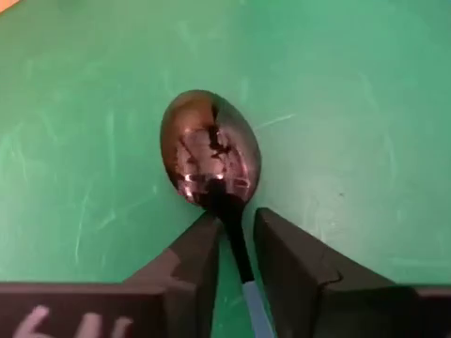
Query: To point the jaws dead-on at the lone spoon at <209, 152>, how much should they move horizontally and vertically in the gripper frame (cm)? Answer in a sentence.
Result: Aligning the claw with the lone spoon at <209, 152> in the end effector's frame takes 1.1 cm left and 2.7 cm up.
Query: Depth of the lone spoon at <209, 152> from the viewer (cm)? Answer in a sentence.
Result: The camera is separated from the lone spoon at <209, 152> by 9.6 cm.
